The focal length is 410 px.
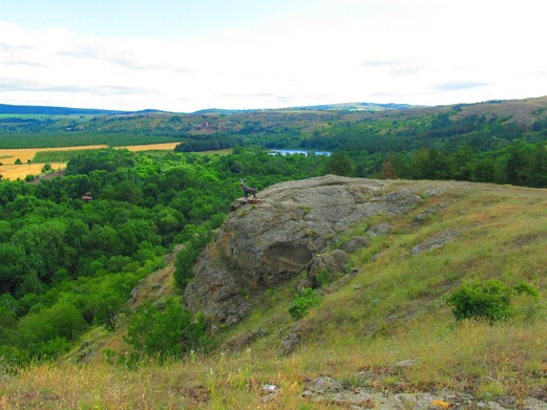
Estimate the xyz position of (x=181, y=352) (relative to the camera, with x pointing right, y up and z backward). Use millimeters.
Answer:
(-3784, -6027, -16835)

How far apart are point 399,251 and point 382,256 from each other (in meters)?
0.82

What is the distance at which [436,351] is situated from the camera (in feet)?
29.2

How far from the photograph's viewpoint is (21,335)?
29.0m

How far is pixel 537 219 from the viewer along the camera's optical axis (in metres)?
18.5

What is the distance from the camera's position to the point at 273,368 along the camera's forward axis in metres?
8.90

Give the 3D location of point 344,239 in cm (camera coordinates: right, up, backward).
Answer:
(383, -186, -2258)

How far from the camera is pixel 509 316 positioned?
11.0 m

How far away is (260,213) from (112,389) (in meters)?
17.6

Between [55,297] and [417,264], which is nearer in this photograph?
[417,264]

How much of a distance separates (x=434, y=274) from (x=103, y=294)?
29.2 metres

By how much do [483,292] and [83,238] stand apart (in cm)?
5644

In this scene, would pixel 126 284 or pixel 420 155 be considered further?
pixel 420 155

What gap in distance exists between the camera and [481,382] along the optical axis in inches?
294

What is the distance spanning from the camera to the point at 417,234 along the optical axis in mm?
20916

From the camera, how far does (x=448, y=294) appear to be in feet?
45.2

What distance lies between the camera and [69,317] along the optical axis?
32.5m

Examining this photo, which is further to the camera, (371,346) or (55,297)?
(55,297)

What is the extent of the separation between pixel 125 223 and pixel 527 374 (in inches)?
2421

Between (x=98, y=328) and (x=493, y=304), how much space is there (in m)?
28.9

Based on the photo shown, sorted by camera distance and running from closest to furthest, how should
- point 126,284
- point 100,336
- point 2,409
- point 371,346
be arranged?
point 2,409 → point 371,346 → point 100,336 → point 126,284

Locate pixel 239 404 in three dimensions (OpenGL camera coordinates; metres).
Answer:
(-0.56, -3.25, -6.84)

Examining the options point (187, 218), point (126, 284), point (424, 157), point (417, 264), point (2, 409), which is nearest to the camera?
point (2, 409)
